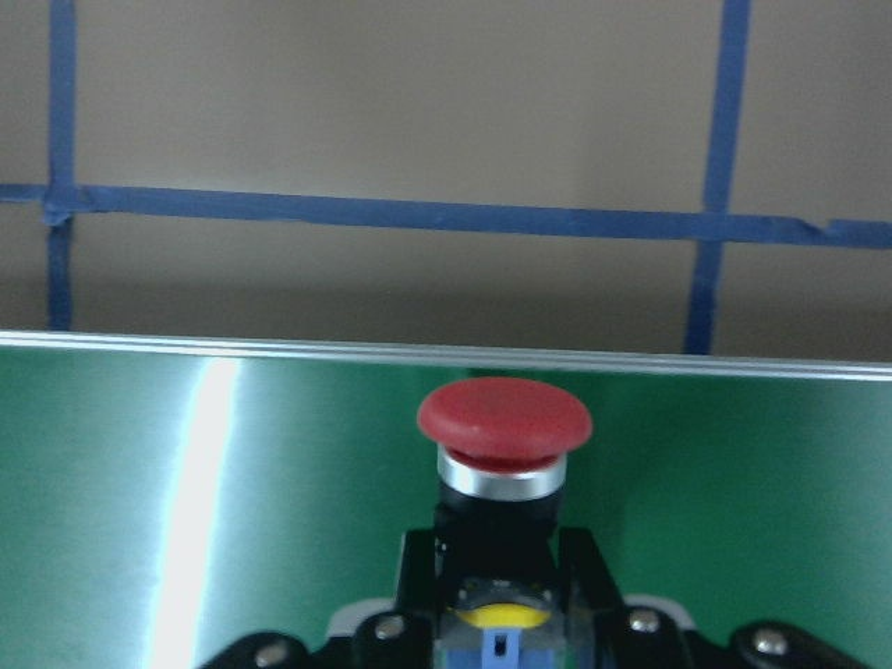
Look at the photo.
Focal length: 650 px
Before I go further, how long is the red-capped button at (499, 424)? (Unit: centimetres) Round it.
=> 4 centimeters
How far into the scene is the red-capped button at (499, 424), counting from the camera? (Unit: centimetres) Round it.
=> 14 centimeters
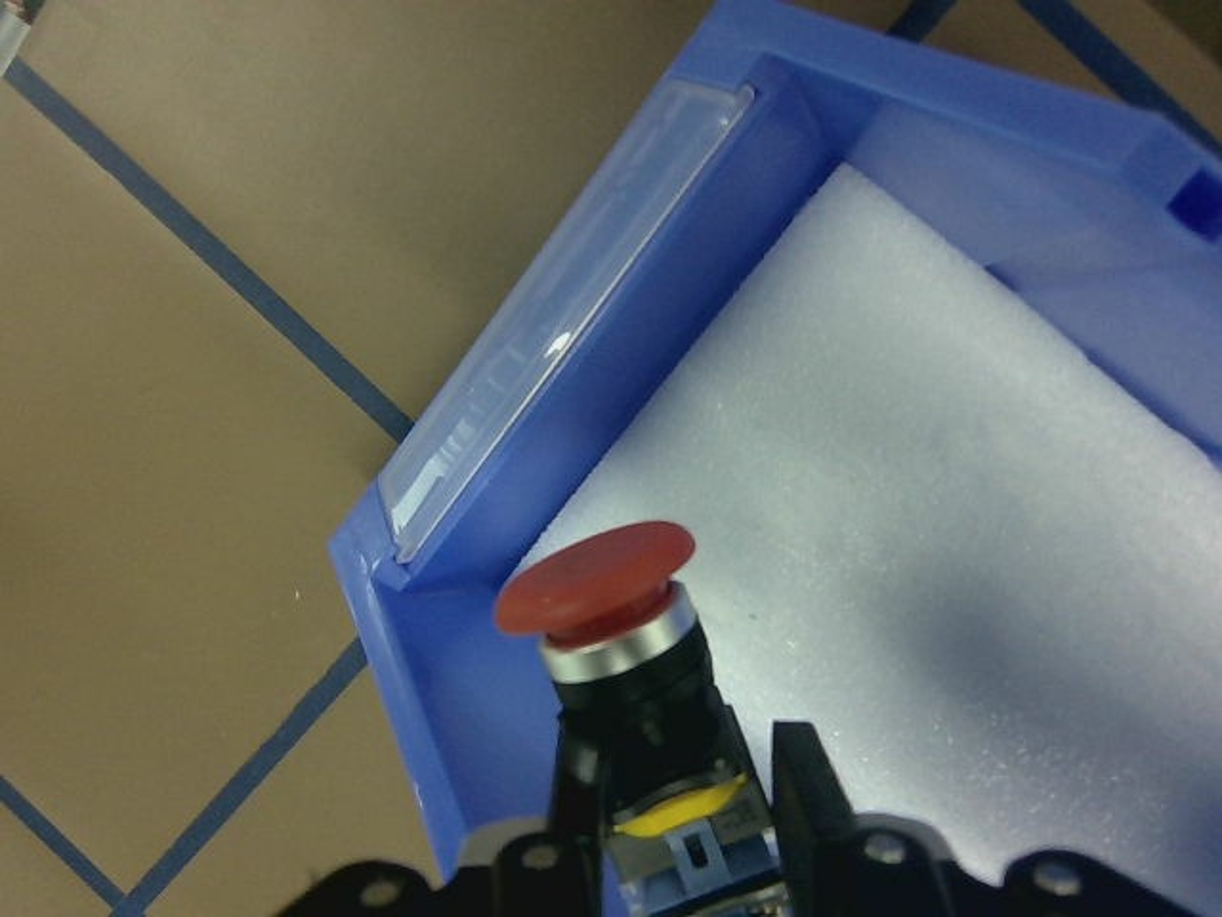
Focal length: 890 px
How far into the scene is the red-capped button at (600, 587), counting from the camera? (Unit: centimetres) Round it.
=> 15 centimeters
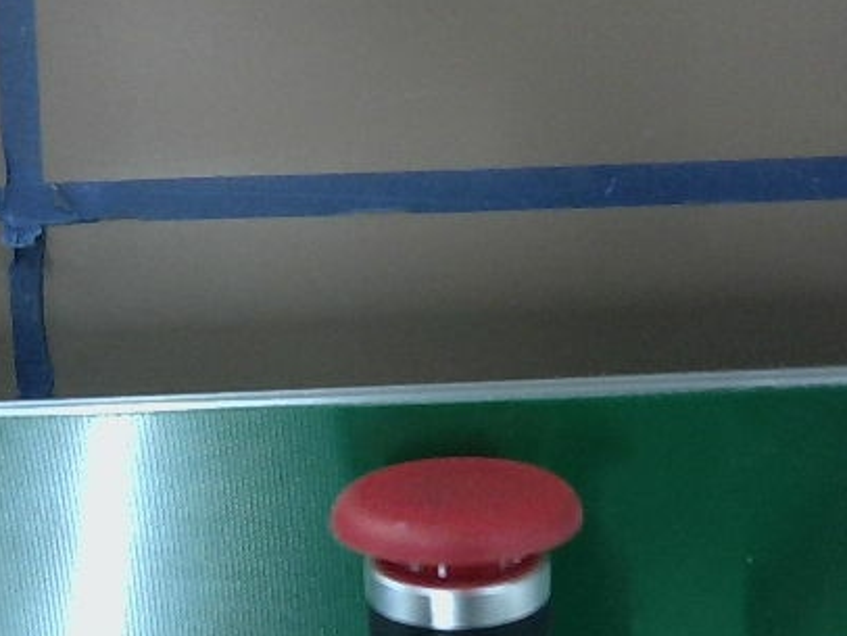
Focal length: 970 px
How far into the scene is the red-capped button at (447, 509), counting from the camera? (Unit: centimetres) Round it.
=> 16 centimeters
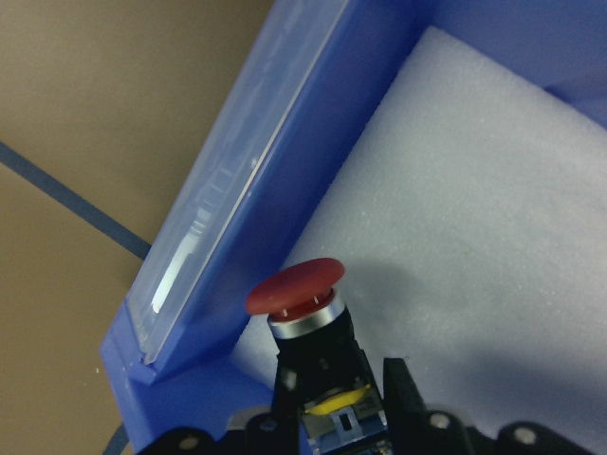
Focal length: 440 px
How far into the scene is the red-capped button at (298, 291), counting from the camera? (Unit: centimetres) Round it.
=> 15 centimeters
